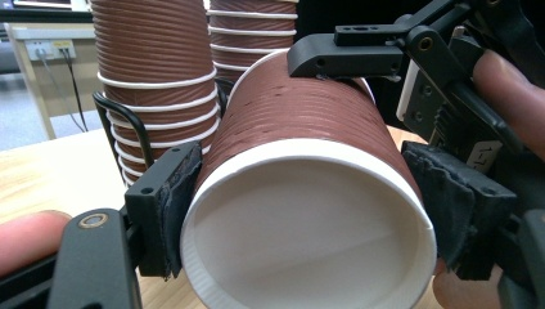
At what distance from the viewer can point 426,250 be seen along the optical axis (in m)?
0.068

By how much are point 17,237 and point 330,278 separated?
0.079 m

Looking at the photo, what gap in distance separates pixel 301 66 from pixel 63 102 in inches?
63.95

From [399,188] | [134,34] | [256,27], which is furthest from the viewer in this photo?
[256,27]

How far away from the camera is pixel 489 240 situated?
0.224 ft

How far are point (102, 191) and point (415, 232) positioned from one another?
1.106 feet

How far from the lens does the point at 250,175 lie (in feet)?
0.216

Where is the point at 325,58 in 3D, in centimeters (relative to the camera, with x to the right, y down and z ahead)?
(2.2, -3.9, 11.3)

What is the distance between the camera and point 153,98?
0.626 ft

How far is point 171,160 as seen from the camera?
3.39 inches

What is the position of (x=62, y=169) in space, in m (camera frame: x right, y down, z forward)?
(-0.266, 0.019, 0.350)

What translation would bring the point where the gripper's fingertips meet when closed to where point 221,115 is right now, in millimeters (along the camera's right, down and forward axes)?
(-55, -43, 137)

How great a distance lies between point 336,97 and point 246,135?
1.29 inches

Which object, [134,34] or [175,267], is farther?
[134,34]

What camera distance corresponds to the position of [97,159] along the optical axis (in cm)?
37.8

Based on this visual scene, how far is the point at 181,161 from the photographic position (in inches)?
3.36

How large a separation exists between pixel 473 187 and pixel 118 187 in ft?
1.129

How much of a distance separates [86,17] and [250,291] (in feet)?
4.117

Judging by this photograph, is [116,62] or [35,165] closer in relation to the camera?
[116,62]

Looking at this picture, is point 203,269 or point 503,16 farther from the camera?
point 503,16

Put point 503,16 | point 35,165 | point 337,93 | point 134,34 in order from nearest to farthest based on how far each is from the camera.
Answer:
point 337,93, point 503,16, point 134,34, point 35,165

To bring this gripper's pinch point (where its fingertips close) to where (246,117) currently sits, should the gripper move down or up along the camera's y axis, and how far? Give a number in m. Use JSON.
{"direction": "up", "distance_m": 0.018}

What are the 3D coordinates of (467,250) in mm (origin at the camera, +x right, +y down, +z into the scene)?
(49, 24, 69)

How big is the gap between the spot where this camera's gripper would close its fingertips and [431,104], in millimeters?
99

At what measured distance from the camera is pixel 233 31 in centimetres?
24.6

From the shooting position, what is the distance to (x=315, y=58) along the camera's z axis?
0.112 meters

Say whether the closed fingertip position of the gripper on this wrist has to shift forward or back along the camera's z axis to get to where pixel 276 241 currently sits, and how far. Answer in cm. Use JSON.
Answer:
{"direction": "back", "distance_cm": 4.0}
